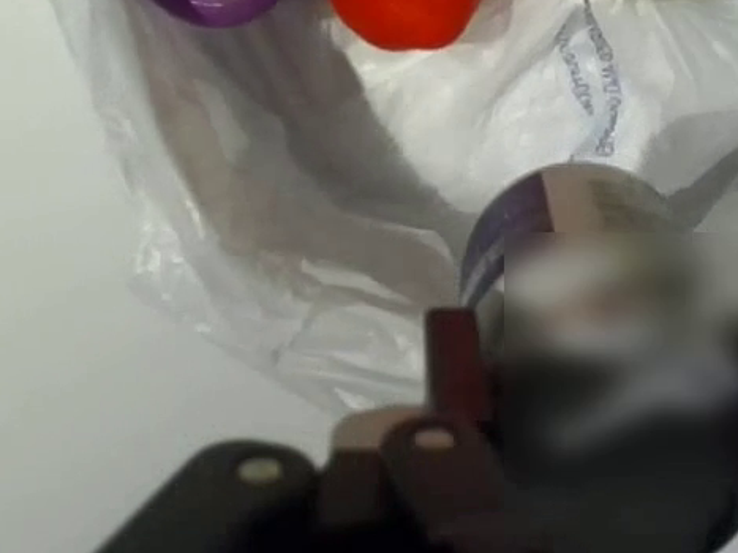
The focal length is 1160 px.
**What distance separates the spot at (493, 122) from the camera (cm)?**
approx. 34.1 centimetres

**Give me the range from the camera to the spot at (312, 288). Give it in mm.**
approx. 275 millimetres

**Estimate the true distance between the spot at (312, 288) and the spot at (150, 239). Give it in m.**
approx. 0.041 metres

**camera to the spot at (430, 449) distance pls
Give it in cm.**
approx. 12.5 centimetres

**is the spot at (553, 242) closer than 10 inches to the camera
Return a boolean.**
true

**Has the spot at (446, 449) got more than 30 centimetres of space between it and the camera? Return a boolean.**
false

